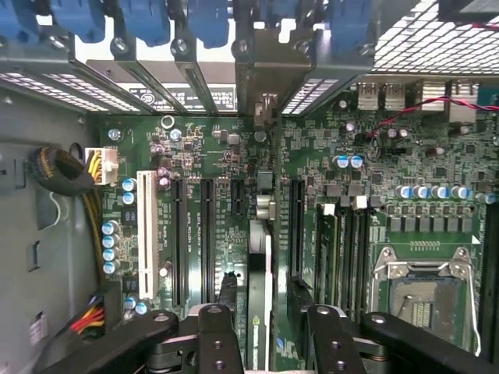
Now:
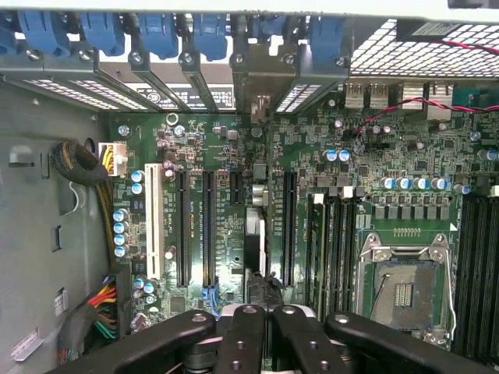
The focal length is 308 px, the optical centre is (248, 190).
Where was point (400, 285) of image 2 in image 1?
[418, 304]
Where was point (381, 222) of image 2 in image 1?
[397, 235]
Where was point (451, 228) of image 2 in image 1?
[474, 241]
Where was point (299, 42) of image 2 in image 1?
[315, 27]
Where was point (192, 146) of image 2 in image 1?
[190, 151]
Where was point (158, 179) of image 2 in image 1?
[152, 188]
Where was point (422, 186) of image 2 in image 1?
[442, 195]
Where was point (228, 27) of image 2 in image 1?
[229, 9]
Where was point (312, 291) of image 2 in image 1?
hidden
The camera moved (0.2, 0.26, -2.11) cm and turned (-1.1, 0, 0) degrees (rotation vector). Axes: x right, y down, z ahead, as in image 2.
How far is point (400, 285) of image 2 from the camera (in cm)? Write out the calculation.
In image 1: (418, 304)
Lens distortion: small
With the camera's turn undone = (418, 304) rotated by (1.1, 0, 0) degrees = (417, 297)
Disparity in x = 417 - 400 = 17 px
Pixels from centre = 417 - 248 = 169 px
Depth = (focal length · move right - pixels from centre · move ahead) / disparity = (308 · 0.2 - 169 · (-2.11)) / 17 = (61.6 - (-356.59)) / 17 = 418.19 / 17 = 24.6 cm
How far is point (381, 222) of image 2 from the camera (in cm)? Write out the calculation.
In image 1: (397, 235)
Lens distortion: small
With the camera's turn undone = (397, 235) rotated by (1.1, 0, 0) degrees = (397, 229)
Disparity in x = 397 - 381 = 16 px
Pixels from centre = 397 - 248 = 149 px
Depth = (focal length · move right - pixels from centre · move ahead) / disparity = (308 · 0.2 - 149 · (-2.11)) / 16 = (61.6 - (-314.39)) / 16 = 375.99 / 16 = 23.5 cm
